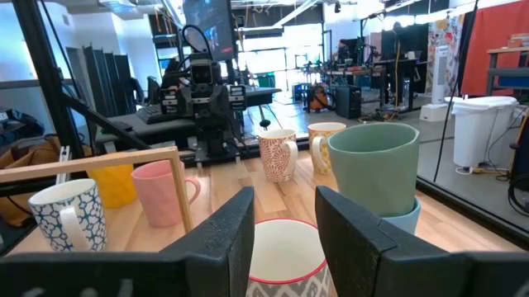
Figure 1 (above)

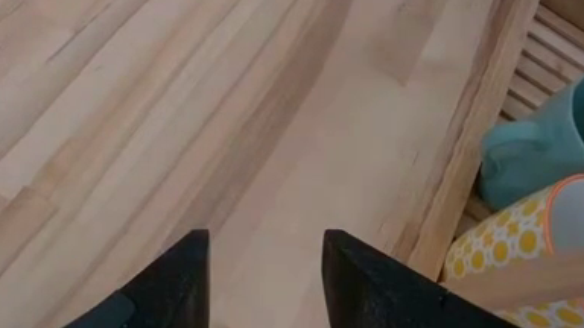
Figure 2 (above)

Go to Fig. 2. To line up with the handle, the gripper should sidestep right.
